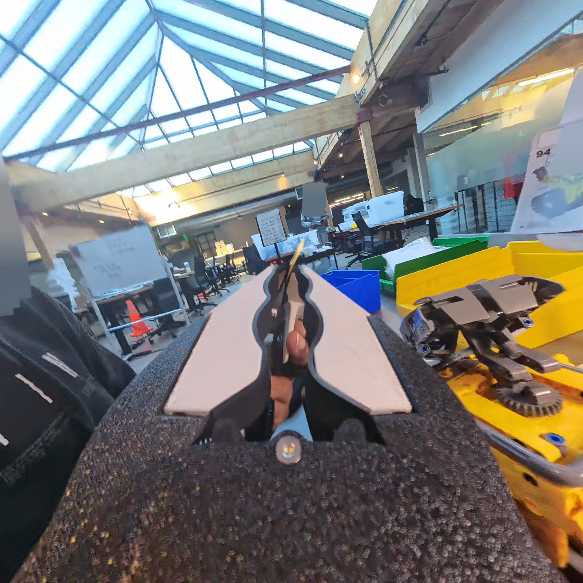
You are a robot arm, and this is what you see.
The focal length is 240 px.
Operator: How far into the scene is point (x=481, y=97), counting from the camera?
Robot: 4.14 m.
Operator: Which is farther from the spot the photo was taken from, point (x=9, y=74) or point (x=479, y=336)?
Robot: Point (x=9, y=74).
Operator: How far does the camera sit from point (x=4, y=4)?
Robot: 3.57 m.
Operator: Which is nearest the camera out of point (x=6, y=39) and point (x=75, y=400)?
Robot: Point (x=75, y=400).
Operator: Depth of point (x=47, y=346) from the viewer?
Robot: 0.25 m.
